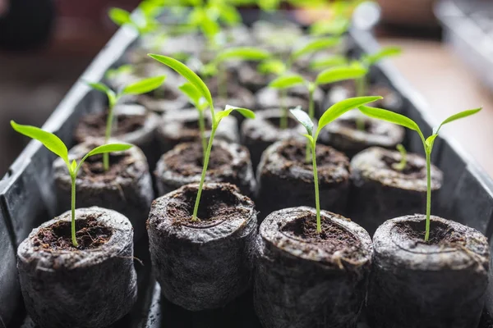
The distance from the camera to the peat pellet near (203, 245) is 25.2 cm.
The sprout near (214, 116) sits 26.2 cm from the camera.
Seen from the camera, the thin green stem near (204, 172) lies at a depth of 25.9 cm.
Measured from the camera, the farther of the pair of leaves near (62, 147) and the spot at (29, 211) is the spot at (29, 211).
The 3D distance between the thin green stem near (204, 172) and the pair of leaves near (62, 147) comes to 5.1 cm.
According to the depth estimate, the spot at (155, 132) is 35.5 cm from the camera.
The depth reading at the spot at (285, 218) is 25.9 cm.
